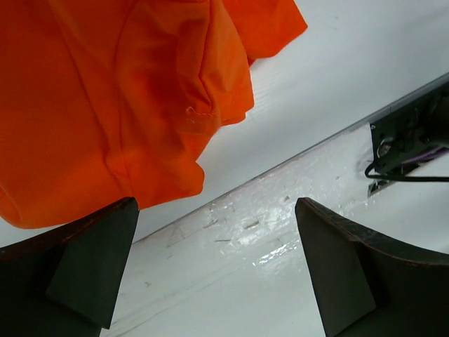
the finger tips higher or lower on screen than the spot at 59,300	higher
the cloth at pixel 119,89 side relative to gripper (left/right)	left
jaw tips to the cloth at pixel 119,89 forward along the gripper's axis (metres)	0.076
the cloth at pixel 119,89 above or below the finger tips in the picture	above
